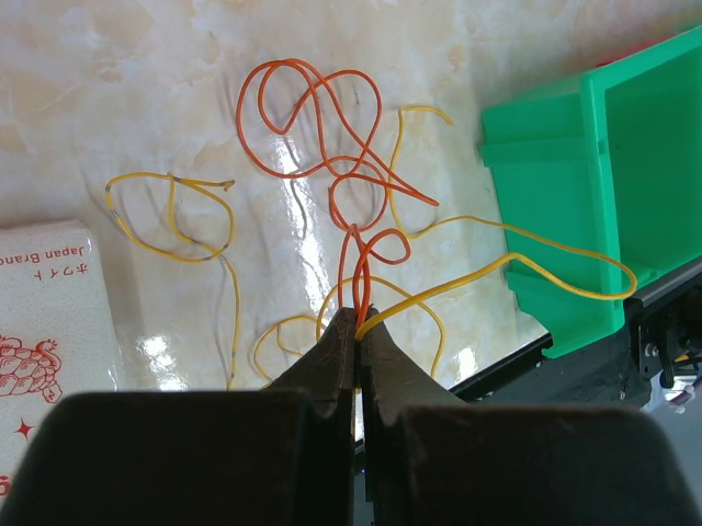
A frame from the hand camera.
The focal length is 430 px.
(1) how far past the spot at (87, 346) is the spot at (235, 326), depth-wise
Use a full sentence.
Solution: Relative to the camera, the spot at (235, 326) is deeper than the spot at (87, 346) by 5.6 cm.
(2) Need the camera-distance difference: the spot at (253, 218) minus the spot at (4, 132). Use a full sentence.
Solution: The distance from the camera to the spot at (253, 218) exceeds that to the spot at (4, 132) by 5.1 cm.
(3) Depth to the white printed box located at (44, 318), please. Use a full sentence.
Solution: The estimated depth of the white printed box located at (44, 318) from the camera is 14.6 cm.
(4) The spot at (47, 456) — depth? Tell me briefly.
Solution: The depth at the spot at (47, 456) is 3.1 cm.
